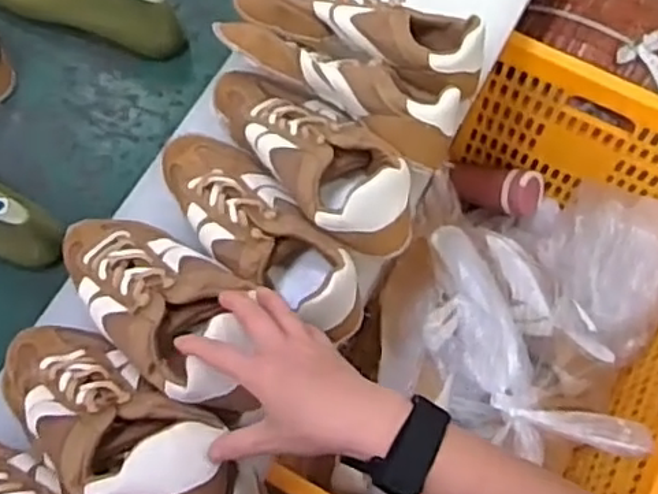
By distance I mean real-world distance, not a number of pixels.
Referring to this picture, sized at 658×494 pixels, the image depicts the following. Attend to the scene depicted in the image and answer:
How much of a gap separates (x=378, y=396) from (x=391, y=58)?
365mm

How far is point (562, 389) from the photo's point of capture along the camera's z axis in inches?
36.42

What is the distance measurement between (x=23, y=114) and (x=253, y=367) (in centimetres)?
47.2

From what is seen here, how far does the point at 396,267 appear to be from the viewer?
960mm

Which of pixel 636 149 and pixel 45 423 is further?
pixel 636 149

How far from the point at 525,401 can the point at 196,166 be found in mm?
437

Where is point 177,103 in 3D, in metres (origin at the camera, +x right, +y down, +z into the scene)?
(-0.164, -0.155, 0.837)

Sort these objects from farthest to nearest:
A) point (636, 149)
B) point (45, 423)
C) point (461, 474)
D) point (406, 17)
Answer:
point (636, 149), point (406, 17), point (45, 423), point (461, 474)

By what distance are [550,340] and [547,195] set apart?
341 mm

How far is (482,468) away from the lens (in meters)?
0.45

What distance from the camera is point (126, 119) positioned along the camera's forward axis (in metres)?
0.82

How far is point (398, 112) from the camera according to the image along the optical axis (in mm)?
684

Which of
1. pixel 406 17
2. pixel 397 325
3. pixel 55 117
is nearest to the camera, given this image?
pixel 406 17

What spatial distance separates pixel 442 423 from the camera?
46.9 cm

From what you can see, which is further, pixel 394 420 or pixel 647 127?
pixel 647 127

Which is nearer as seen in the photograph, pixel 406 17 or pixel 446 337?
pixel 406 17

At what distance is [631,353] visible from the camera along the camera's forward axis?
3.232ft

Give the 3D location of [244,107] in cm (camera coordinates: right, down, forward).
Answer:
(-8.0, -13.1, 72.8)

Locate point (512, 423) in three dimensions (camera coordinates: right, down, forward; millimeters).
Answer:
(198, 191, 831)

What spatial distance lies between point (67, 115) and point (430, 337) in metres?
0.46

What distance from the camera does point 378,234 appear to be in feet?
2.20

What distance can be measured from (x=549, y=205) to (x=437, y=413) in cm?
77.3

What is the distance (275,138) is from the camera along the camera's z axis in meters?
0.69
